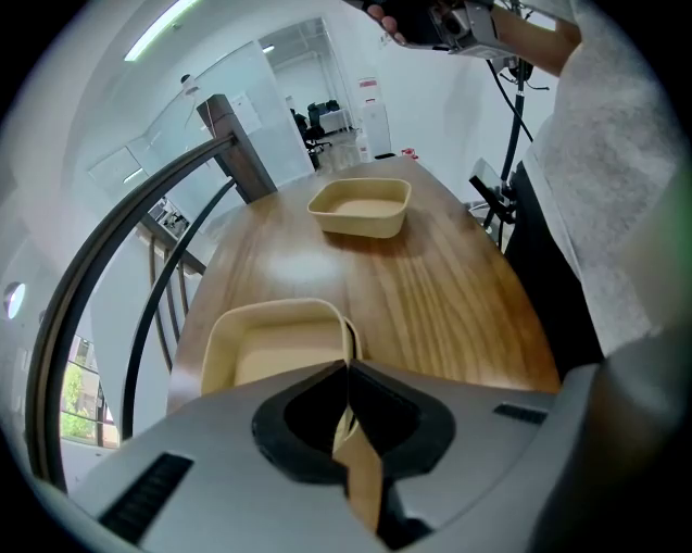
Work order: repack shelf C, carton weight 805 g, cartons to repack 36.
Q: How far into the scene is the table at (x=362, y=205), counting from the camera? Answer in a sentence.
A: I'd estimate 30.3 cm.
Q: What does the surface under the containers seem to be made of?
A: It seems to be made of wood.
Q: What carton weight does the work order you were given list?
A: 805 g
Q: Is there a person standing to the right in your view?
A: Yes, part of a person is visible on the right.
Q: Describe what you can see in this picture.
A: My gripper is over a brown tabletop with pale yellow open containers on it, in a white-walled room where a person in a light top stands on the right holding a device.
